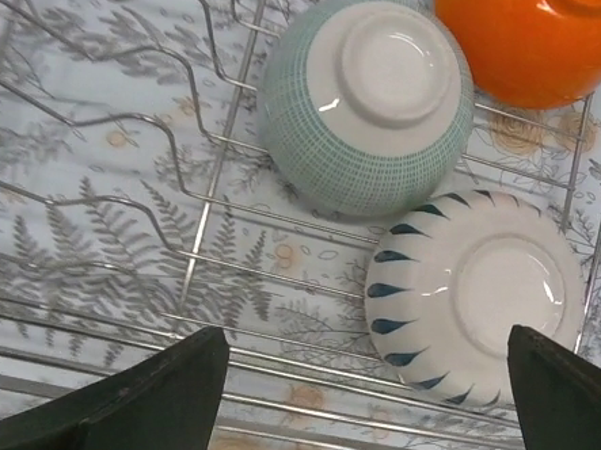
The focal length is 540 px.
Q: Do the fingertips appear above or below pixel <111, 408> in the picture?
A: above
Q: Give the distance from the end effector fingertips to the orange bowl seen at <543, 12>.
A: approximately 0.194 m
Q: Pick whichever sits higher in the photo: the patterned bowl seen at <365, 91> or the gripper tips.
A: the patterned bowl seen at <365, 91>
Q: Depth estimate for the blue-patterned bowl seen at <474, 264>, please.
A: approximately 0.234 m
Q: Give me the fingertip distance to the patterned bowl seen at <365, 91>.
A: approximately 0.118 m
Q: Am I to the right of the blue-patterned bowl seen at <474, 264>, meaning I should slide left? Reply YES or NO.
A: NO
